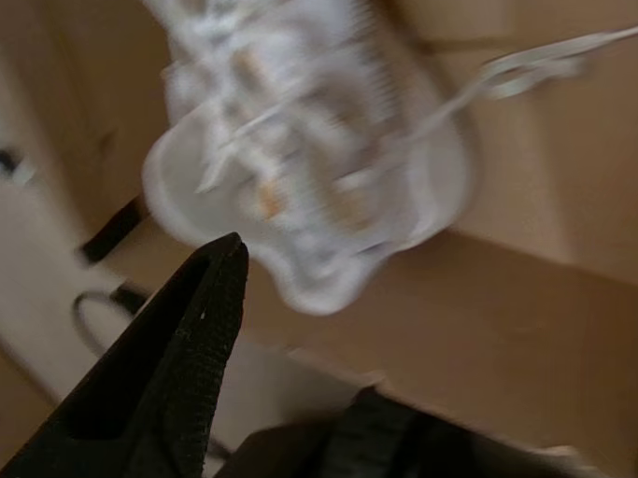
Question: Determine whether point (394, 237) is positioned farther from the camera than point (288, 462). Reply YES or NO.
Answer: NO

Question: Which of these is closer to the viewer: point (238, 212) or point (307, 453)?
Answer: point (238, 212)

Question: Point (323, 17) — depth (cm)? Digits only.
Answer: 25

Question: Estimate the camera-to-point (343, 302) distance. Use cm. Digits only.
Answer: 29

